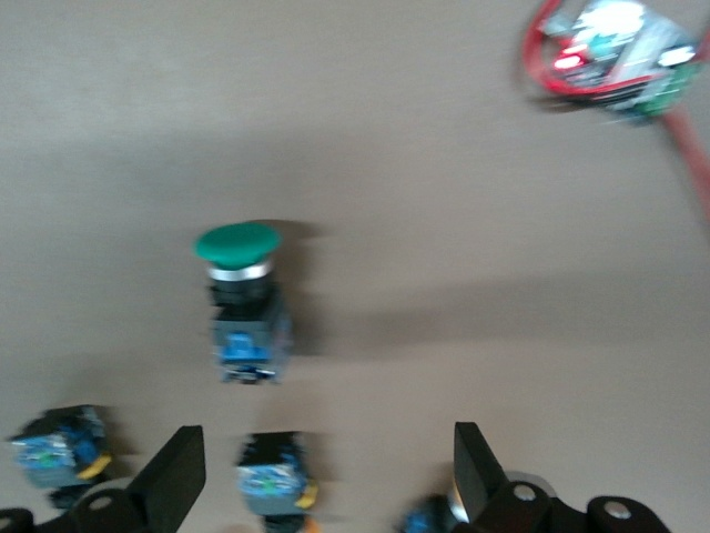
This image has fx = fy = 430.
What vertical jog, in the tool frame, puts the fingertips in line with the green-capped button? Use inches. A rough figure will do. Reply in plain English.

Measured in the wrist cam image, the green-capped button's vertical distance from the end effector's aim line is 3 inches up.

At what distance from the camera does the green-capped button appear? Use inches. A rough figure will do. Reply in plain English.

The green-capped button has a depth from the camera of 8 inches.

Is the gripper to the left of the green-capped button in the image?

nope

